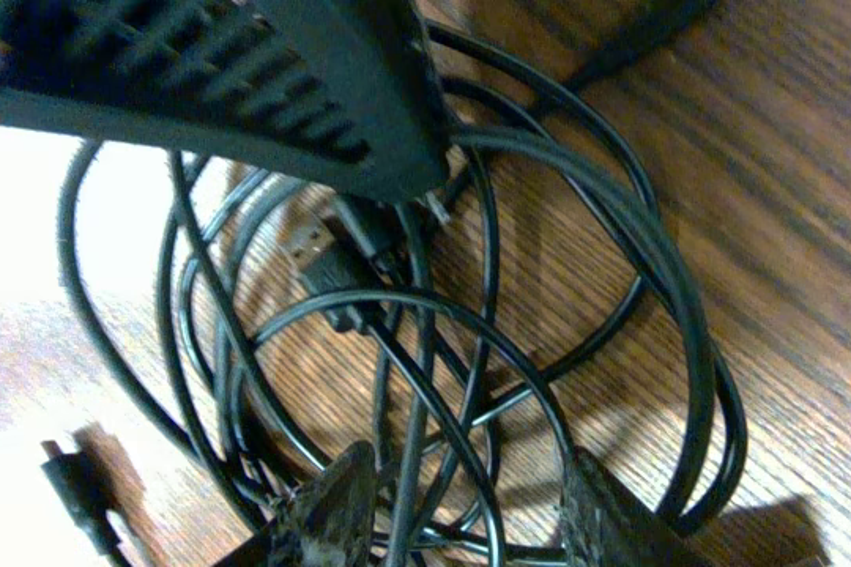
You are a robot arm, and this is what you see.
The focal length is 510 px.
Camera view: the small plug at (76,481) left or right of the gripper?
Left, judging by the image.
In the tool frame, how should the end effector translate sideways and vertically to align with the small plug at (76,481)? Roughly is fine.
It's 0.13 m left and 0.06 m down in the gripper's frame.
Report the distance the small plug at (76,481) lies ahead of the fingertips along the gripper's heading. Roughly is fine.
Approx. 0.05 m.
